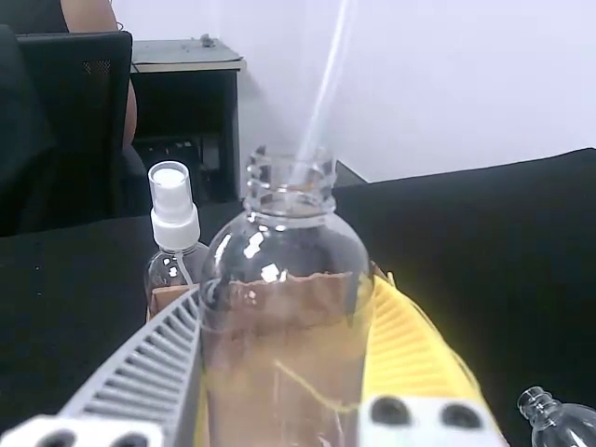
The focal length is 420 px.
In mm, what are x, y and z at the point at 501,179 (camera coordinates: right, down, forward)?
(314, -57, 623)

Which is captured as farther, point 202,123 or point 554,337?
point 202,123

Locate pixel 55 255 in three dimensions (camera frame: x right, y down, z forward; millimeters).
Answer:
(-227, 37, 416)

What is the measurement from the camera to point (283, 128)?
5.396 ft

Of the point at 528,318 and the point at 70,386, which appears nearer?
the point at 70,386

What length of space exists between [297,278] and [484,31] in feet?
3.116

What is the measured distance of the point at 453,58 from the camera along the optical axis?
939 millimetres

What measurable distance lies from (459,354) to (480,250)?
16.2 centimetres

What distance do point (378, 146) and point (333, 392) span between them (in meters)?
1.220

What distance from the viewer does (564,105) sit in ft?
2.439

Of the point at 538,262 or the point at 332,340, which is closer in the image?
the point at 332,340

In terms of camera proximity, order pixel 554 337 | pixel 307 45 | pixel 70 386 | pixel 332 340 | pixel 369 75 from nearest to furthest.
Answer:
pixel 332 340
pixel 70 386
pixel 554 337
pixel 369 75
pixel 307 45

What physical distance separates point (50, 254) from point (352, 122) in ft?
3.560

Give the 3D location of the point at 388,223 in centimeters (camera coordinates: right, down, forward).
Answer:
(11.7, 0.7, 49.0)

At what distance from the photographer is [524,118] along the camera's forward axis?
2.686 ft

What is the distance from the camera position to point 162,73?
4.725 feet

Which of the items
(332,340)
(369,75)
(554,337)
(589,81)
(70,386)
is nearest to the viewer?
(332,340)

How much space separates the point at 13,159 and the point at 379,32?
941mm

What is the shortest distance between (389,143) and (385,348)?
116.9cm

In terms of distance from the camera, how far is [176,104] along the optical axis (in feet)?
4.924

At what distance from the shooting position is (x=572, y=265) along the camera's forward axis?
1.370 feet

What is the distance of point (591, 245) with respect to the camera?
1.483 ft

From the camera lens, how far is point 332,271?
0.093m
